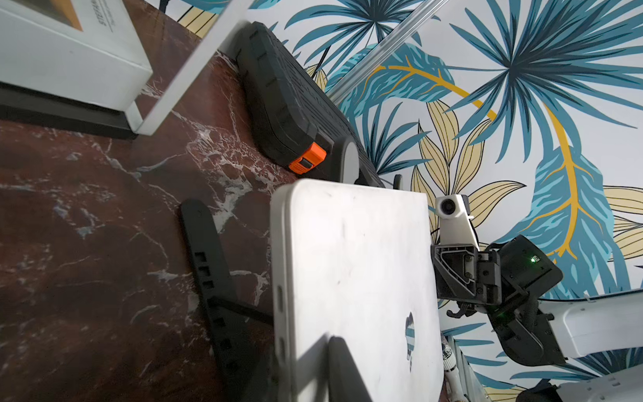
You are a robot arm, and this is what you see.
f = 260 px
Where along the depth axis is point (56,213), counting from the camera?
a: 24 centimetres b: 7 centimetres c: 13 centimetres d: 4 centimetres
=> c
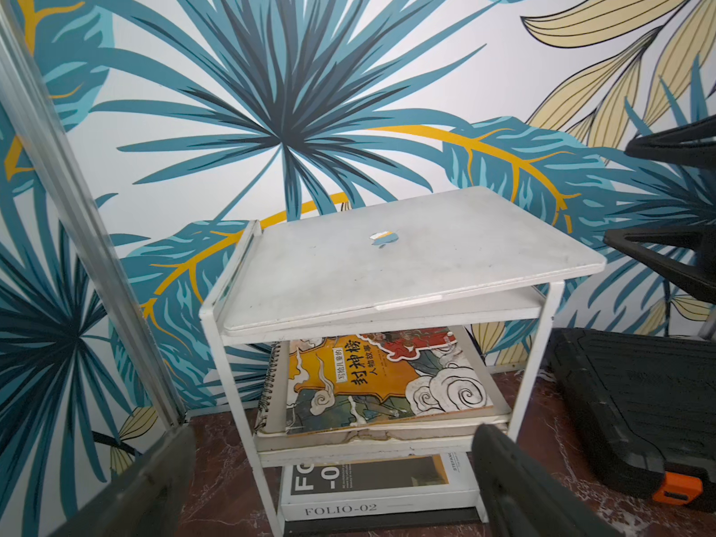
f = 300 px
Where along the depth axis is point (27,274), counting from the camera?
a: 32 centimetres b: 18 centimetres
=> a
